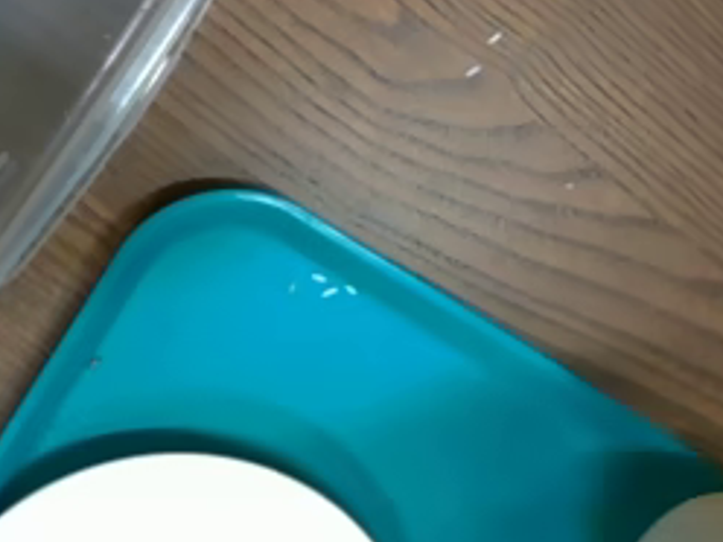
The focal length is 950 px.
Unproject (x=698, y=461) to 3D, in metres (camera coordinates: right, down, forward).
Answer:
(0.137, 0.078, 0.406)

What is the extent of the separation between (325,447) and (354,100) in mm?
133

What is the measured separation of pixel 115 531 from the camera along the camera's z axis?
0.350m

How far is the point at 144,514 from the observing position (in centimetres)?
35.1

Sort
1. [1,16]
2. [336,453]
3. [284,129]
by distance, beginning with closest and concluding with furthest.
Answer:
[1,16], [284,129], [336,453]

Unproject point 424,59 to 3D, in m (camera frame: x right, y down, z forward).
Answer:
(0.023, -0.079, 0.356)

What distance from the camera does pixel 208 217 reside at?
1.116ft

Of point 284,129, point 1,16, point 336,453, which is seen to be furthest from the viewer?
point 336,453

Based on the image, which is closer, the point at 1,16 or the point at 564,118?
the point at 1,16

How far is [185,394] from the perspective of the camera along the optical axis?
1.160 ft

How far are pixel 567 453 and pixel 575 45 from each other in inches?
6.39

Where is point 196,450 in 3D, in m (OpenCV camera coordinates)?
(-0.063, 0.068, 0.358)

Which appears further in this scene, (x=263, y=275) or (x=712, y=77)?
(x=712, y=77)

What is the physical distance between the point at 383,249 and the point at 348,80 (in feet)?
0.214

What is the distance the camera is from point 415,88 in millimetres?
357

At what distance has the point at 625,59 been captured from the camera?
374mm

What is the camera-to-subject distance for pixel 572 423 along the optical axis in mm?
392

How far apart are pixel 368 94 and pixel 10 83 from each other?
12.9cm

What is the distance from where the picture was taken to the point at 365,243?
14.28 inches

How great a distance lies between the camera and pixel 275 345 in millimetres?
358

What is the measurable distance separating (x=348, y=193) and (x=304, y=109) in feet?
0.117

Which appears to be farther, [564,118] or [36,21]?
[564,118]

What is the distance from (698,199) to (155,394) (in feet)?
0.747
